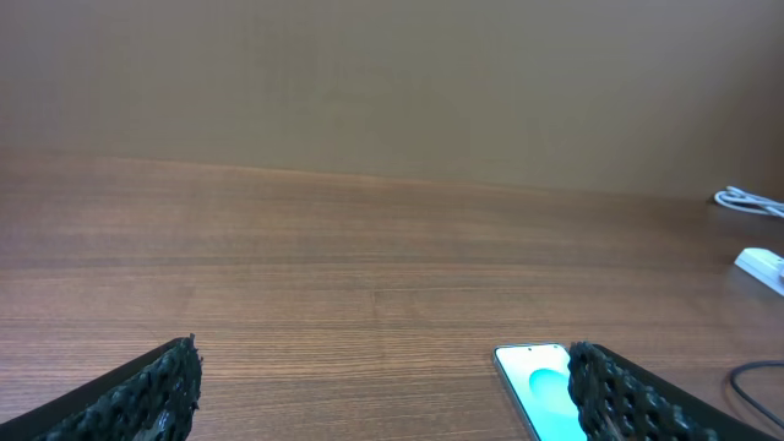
hand-frame displacement to the phone	right by 4.5 in, down by 6.8 in, forward by 6.5 in
